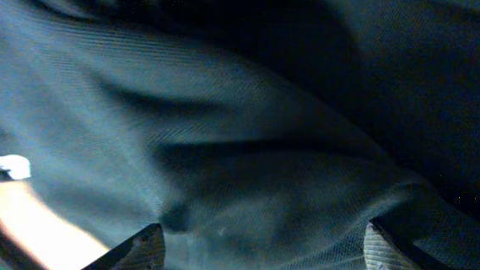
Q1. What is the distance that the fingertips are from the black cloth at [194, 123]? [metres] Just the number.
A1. 0.054

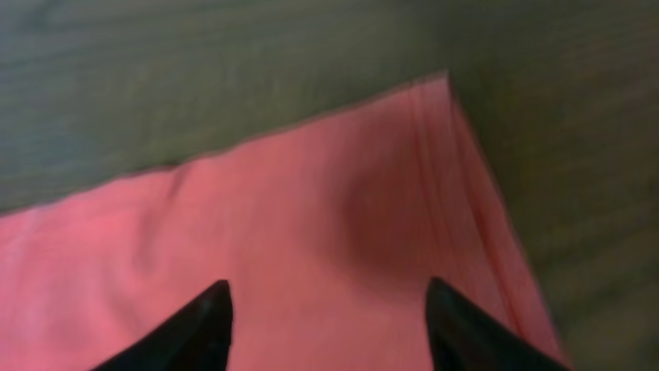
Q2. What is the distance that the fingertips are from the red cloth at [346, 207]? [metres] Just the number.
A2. 0.083

